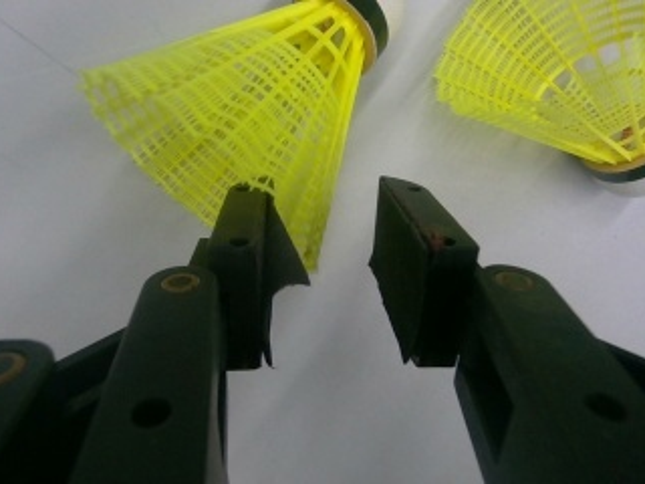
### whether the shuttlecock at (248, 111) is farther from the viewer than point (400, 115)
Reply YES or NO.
NO

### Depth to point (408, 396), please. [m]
approx. 0.158 meters

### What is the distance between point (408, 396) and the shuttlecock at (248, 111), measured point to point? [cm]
approx. 11.3 centimeters

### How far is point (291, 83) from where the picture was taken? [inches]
approx. 4.0 inches

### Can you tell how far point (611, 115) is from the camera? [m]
approx. 0.117 meters

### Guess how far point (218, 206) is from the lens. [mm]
approx. 129 millimeters

